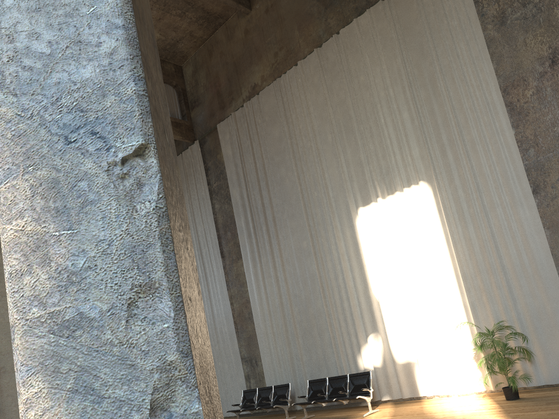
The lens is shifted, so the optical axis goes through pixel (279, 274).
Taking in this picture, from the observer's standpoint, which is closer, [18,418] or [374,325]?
[18,418]

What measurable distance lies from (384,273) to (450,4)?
18.3 ft

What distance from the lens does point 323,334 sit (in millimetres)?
11873

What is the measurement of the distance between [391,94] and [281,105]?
129 inches

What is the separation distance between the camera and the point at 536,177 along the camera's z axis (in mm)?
8647

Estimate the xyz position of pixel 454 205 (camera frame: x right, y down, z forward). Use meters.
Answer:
(3.49, -1.36, 9.57)

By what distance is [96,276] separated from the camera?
90 centimetres

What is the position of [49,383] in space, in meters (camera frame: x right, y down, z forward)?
(-0.41, 0.20, 0.87)

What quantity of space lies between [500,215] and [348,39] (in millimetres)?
5549

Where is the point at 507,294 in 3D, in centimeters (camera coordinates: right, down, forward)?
(421, 38, 885)

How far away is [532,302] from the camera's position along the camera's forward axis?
28.2 ft

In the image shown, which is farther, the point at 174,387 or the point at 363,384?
the point at 363,384

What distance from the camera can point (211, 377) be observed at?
1085 mm

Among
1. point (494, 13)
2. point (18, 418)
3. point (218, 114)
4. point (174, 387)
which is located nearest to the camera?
point (174, 387)

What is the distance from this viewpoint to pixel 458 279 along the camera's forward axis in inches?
375

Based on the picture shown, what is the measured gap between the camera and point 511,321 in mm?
8833

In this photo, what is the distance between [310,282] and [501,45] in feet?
21.2

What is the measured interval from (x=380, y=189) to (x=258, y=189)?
3877mm

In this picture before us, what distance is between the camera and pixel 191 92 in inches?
618

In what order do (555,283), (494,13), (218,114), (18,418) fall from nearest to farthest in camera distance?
(18,418) < (555,283) < (494,13) < (218,114)

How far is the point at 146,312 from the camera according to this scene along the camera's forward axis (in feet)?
2.95

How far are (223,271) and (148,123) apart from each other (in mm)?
13635
